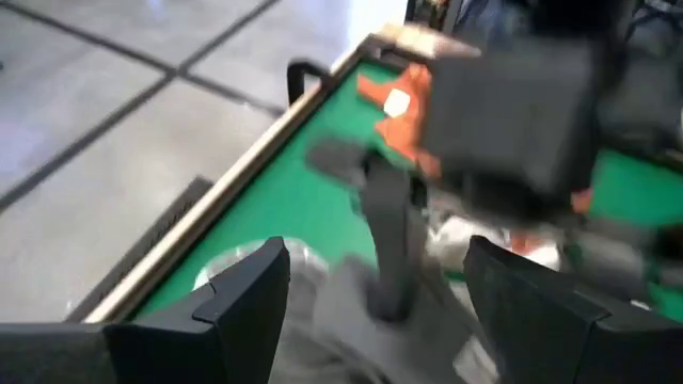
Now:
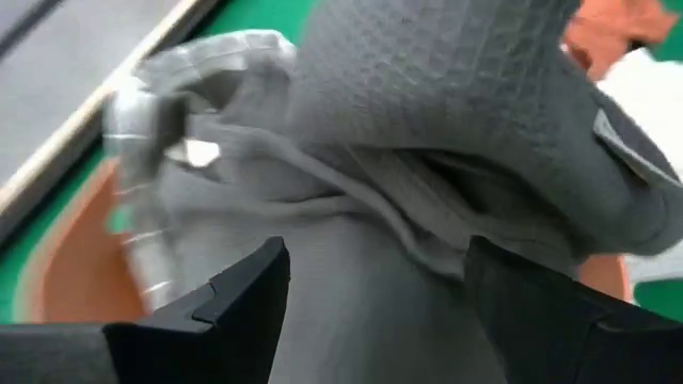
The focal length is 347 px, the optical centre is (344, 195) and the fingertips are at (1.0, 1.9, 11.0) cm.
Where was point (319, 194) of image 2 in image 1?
[331, 359]
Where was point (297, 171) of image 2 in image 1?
[318, 346]
